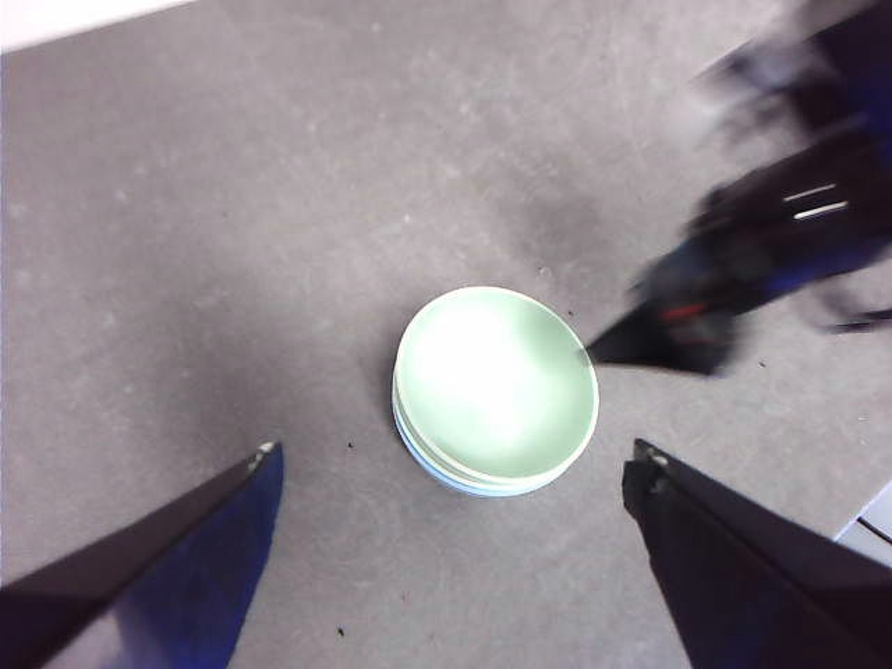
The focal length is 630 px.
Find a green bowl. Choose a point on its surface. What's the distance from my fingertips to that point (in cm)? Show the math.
Where the fingertips would meet: pixel (455, 463), depth ~ 13.3 cm
Green bowl: pixel (494, 377), depth ~ 49.7 cm
Ahead = object depth - fingertip depth = 49.7 - 13.3 = 36.4 cm
Right of the fingertips ~ 3.0 cm
Down from the fingertips ~ 0.6 cm
Total distance = sqrt(ahead**2 + right**2 + down**2) = sqrt(36.4**2 + 3.0**2 + 0.6**2) = 36.5 cm
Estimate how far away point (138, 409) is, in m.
0.460
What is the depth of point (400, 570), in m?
0.425
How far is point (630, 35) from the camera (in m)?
0.765
